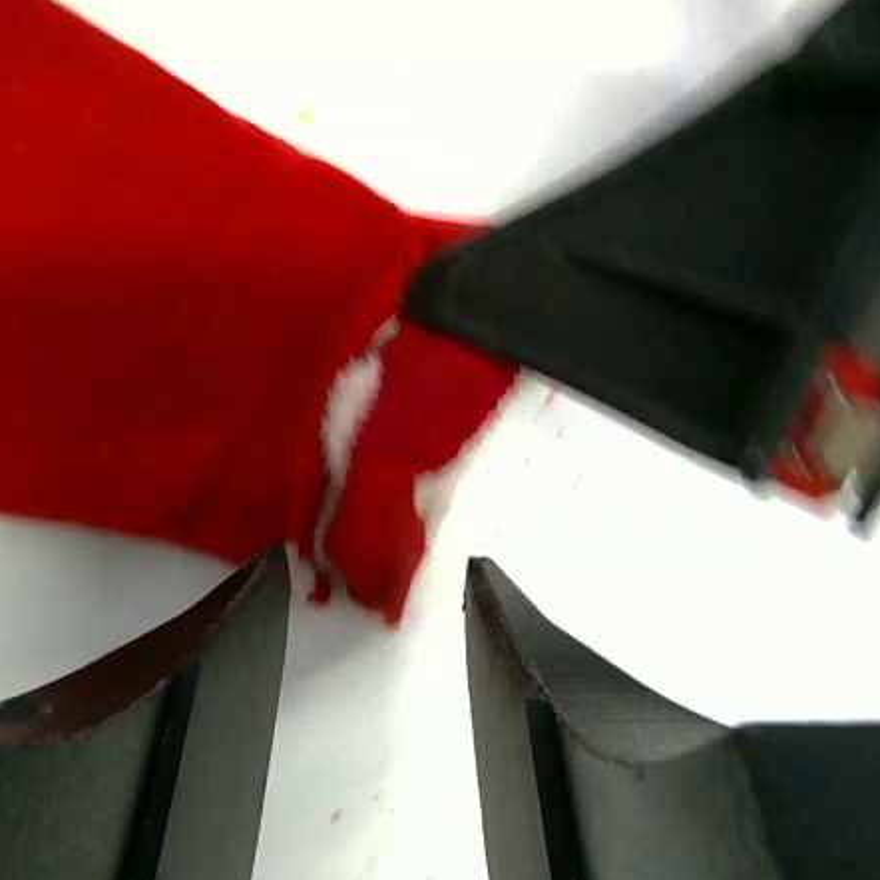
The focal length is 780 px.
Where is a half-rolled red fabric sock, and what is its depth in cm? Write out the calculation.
Position in the image: (72, 299)
Opposite edges: (63, 521), (172, 78)
Size in the image = sqrt((172 - 63)^2 + (521 - 78)^2) = 456 px
Real size ≈ 7.9 cm
Distance from the camera = focal length * real size / size in the image = 780 * 7.9 / 456 = 13.5 cm
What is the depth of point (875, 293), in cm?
9.8
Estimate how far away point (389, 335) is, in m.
0.164
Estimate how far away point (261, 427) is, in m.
0.151
